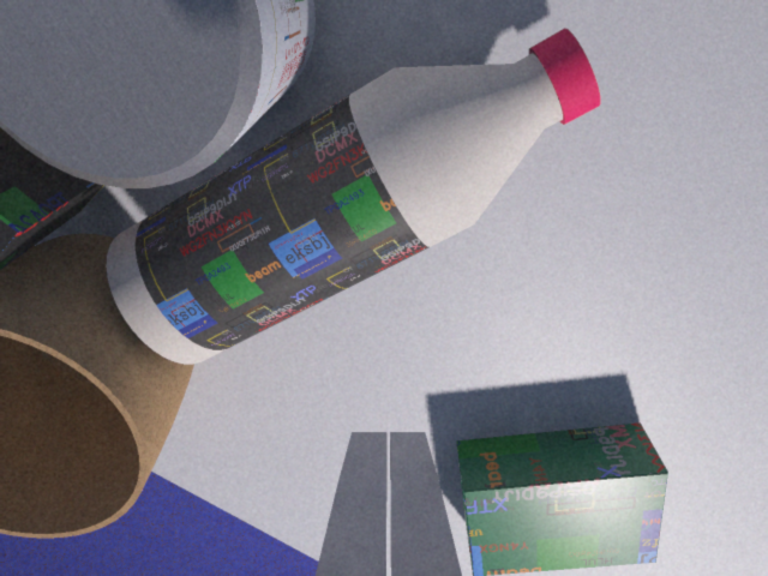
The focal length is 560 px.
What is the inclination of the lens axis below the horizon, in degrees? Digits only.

61

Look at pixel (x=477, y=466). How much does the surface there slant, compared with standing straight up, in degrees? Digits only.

0

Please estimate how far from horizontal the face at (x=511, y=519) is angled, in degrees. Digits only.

0

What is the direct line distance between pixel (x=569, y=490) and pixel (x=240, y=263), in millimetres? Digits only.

210

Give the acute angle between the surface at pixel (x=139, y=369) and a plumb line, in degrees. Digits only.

1

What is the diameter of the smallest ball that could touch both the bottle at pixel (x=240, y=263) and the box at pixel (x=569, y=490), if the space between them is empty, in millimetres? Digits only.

135

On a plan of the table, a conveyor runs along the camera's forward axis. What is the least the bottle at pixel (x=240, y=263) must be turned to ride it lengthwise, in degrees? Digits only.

59

